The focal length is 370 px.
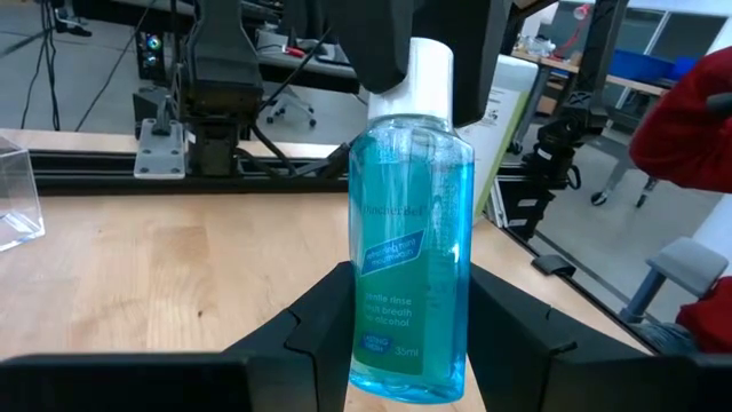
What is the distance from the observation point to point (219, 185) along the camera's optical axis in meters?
0.43

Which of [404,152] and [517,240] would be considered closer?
[404,152]

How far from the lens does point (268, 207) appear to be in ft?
1.42

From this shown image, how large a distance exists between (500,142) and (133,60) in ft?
13.28

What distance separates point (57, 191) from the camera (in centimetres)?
36.5

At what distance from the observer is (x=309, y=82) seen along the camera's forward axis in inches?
39.78

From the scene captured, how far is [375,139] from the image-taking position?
94 millimetres

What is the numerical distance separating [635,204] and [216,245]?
13.270 ft

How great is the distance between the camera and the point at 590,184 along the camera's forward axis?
3460 mm

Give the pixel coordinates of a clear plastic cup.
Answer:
[17,196]

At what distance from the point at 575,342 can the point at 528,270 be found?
404 millimetres

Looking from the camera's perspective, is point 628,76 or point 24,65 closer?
point 628,76

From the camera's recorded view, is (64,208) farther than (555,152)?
No

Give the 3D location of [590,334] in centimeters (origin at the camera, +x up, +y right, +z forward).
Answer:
(-2.2, 3.8, 6.4)

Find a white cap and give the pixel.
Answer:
(426, 79)

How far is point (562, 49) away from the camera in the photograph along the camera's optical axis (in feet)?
12.06

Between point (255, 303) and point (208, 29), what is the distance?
27.7 centimetres

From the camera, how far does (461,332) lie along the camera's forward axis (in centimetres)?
9.2

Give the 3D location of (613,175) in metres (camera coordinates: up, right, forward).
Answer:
(0.325, 2.342, 3.518)
